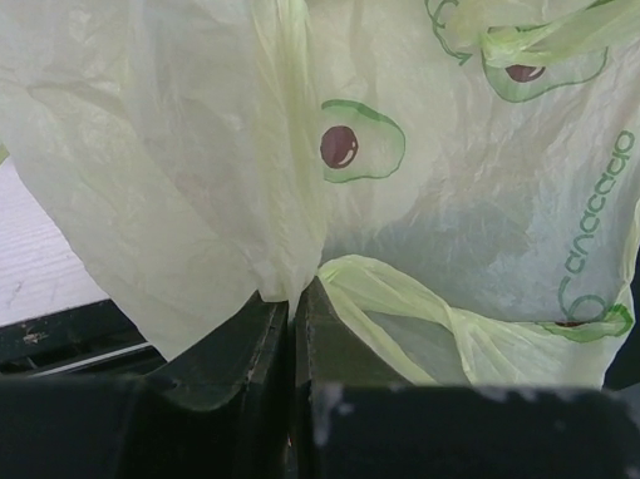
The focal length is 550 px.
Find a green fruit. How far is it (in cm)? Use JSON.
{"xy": [363, 138], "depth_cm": 28.3}
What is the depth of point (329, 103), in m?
0.28
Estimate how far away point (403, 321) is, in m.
0.27
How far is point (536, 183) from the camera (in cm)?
27.6
